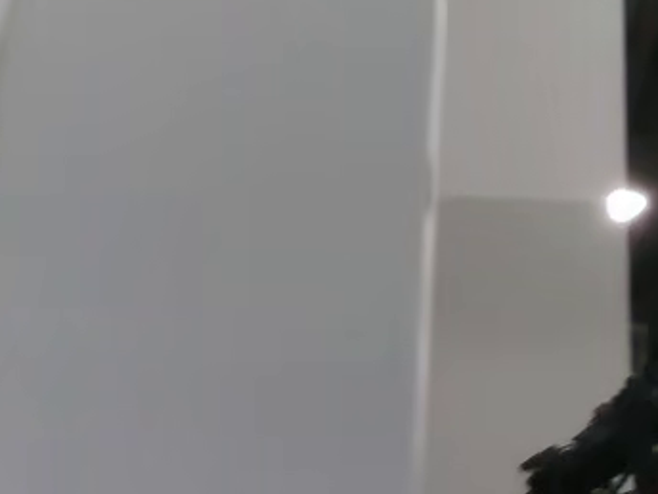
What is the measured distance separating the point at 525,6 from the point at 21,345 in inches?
70.39

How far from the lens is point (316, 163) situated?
3.108 ft

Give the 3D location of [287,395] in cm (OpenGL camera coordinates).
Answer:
(-3.1, -11.0, -86.1)

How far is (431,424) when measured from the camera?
6.530 feet

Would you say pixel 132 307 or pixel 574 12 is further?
pixel 574 12

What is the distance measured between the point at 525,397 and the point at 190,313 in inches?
47.78

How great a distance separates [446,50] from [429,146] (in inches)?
58.86

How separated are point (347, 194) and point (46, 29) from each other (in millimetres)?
314

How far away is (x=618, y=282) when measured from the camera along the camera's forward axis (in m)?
2.106

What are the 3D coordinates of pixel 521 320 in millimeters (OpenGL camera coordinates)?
(342, -132, -2077)

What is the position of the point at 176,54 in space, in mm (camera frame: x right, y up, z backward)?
(-130, 165, -1006)

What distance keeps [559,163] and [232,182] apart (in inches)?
55.23

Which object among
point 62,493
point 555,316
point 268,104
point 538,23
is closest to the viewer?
point 62,493

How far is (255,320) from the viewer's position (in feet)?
2.914

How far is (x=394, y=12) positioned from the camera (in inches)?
39.84

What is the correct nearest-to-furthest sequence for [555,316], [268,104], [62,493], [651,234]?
1. [62,493]
2. [268,104]
3. [555,316]
4. [651,234]

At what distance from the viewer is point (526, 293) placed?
6.898 feet

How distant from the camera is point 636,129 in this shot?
17.151ft

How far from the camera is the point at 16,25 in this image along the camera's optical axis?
1.034 meters

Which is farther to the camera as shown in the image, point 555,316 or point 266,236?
point 555,316

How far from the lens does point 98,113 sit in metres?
0.982

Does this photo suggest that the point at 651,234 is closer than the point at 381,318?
No

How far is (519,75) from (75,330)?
162.8 centimetres
